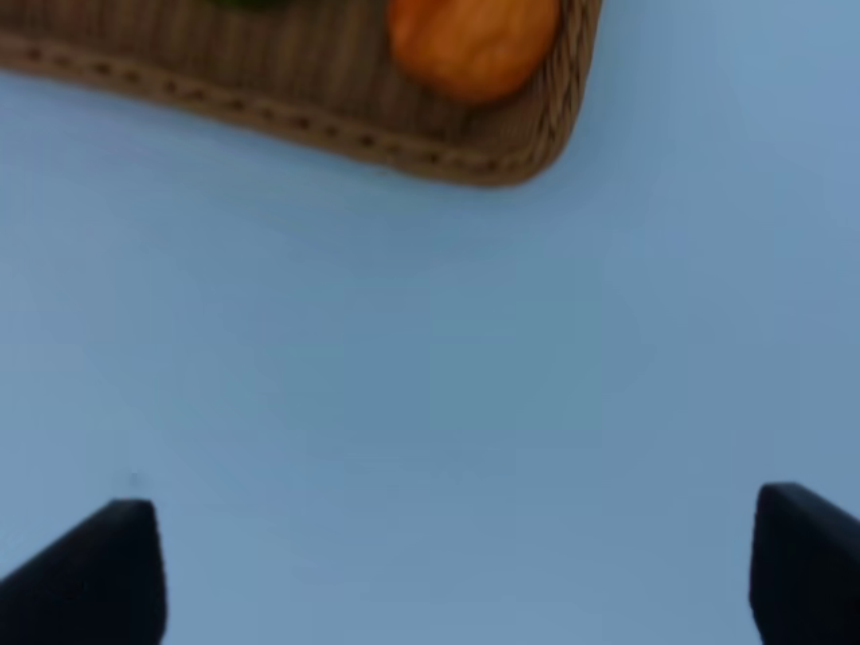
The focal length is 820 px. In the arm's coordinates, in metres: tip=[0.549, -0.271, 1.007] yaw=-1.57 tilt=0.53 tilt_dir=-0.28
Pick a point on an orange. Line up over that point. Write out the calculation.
Orange: pixel (476, 50)
Spot straight below the gripper: (326, 449)
Gap right in the picture: about 0.051 m
Gap up in the picture: about 0.162 m
Picture right, in the arm's axes = (cos(yaw), sin(yaw)) = (cos(-1.57), sin(-1.57)) = (0.001, -1.000)
Picture up, in the arm's axes = (-sin(yaw), cos(yaw)) = (1.000, 0.001)
Move = gap right * picture right + gap up * picture up = 0.051 * (0.001, -1.000) + 0.162 * (1.000, 0.001) = (0.162, -0.051) m
Goal = tip + move = (0.549, -0.271) + (0.162, -0.051) = (0.711, -0.322) m
Distance to move = sqrt(0.162^2 + (-0.051)^2) = 0.170 m
Lined up to begin with (within 0.02 m)? 0.170 >= 0.02, so no
